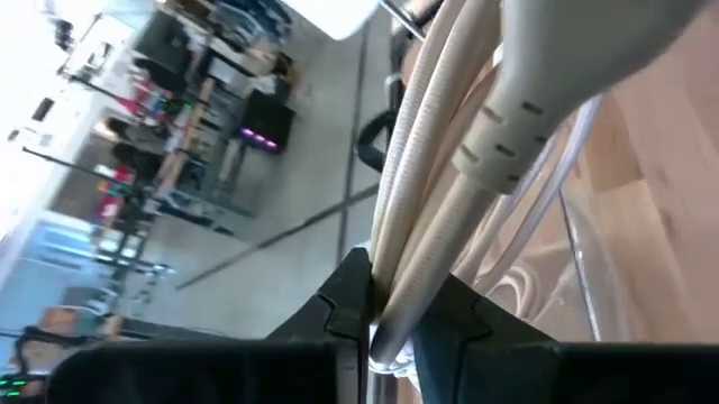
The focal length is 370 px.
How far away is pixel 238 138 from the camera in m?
3.778

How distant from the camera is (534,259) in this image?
1.088ft

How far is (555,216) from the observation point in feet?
1.091

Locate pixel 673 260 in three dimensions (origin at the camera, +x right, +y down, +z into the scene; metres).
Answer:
(0.219, 0.039, 0.253)

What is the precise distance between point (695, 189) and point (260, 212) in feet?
11.624

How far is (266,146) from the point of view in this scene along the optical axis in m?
3.732

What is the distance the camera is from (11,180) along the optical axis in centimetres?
347.5

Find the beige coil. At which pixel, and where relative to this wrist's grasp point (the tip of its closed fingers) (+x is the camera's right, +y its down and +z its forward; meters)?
(393,281), offset (-0.003, -0.002, -0.029)

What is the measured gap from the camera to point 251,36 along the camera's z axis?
165.37 inches

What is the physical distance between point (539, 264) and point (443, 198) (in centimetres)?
29.5

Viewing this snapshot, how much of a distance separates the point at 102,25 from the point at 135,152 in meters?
1.378

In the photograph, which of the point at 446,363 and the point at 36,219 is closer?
the point at 446,363

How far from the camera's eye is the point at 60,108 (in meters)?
3.638

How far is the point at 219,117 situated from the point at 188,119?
306 millimetres

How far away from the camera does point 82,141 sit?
3.721 meters

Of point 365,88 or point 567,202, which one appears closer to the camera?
point 567,202

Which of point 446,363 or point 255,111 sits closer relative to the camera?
point 446,363

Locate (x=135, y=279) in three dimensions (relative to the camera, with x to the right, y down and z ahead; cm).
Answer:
(-245.9, 80.6, 391.2)
